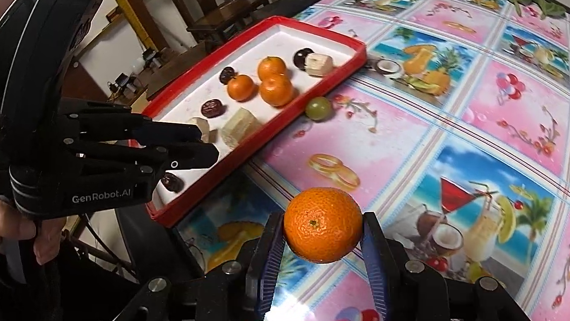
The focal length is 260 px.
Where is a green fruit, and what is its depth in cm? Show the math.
Location: (319, 108)
Edges: (306, 115), (330, 103)
Span in pixels = √((330 − 306)² + (115 − 103)²) = 27 px
Real span ≈ 2.7 cm
Distance from the camera = focal length × real span / span in pixels = 260 × 2.7 / 27 = 26.0 cm
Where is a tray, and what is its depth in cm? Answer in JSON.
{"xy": [278, 35], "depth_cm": 39.0}
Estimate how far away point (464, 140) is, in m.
0.212
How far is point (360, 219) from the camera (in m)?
0.111
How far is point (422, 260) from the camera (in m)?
0.165
